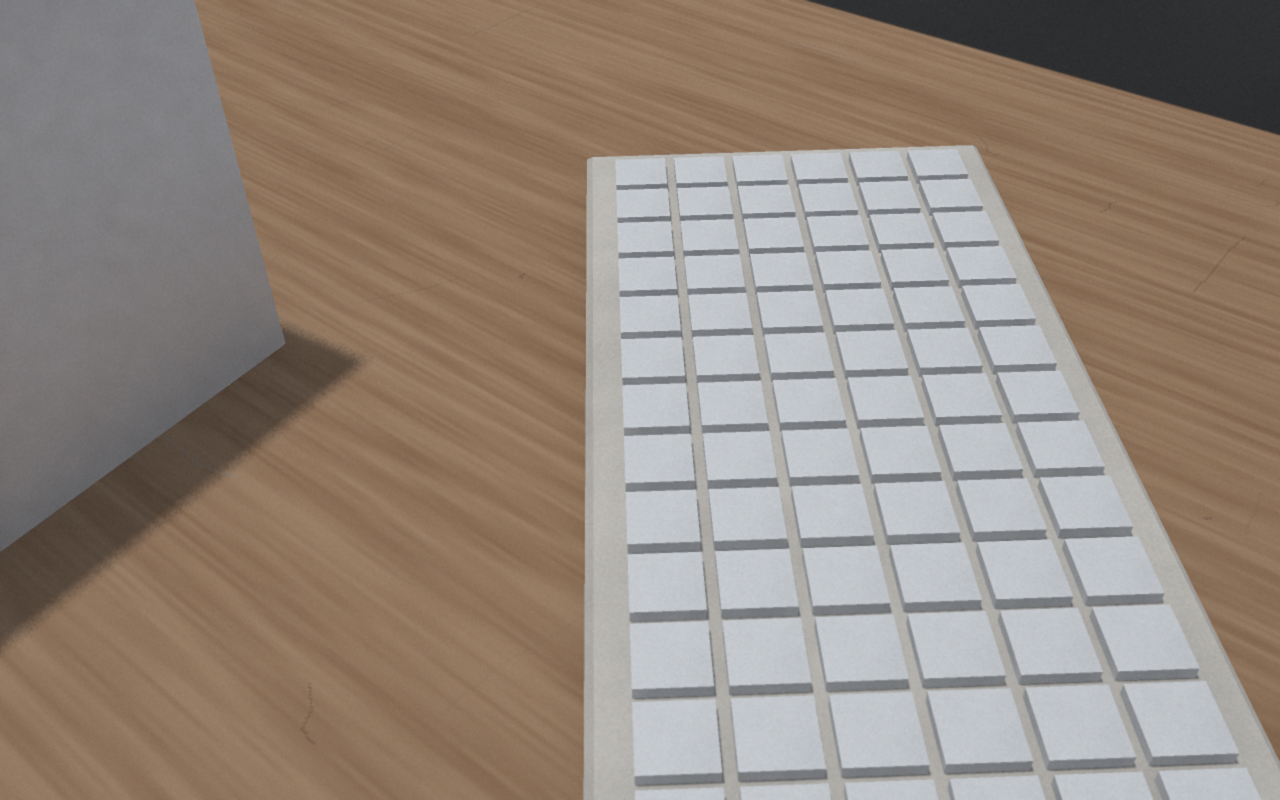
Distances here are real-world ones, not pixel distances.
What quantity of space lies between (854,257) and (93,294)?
0.659ft

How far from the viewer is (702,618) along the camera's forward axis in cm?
25.0

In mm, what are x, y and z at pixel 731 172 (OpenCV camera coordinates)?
(30, -73, 389)

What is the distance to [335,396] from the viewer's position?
12.94 inches

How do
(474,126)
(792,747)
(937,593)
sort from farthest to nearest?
(474,126)
(937,593)
(792,747)

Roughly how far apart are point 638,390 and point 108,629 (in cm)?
13.4

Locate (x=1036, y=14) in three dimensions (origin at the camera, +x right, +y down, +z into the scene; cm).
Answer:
(83.7, -81.3, 254.0)

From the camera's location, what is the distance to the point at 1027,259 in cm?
34.8

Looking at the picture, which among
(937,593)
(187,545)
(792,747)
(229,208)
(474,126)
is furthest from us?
(474,126)

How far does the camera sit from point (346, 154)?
43.1cm

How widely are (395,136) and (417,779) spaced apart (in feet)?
0.880

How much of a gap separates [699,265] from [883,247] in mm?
55

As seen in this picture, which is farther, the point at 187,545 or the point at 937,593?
the point at 187,545

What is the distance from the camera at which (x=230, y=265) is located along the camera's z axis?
0.319 metres

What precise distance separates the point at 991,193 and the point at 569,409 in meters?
0.154

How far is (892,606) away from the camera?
25.2 centimetres

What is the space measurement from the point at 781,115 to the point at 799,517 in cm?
22.3

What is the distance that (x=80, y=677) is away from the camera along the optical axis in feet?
0.850

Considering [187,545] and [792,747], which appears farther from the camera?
[187,545]

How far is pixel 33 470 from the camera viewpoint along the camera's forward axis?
0.288m

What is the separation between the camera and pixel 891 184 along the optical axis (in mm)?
375

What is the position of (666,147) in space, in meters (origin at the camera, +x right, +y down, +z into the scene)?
(0.009, -0.090, 0.430)

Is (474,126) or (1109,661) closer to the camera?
(1109,661)
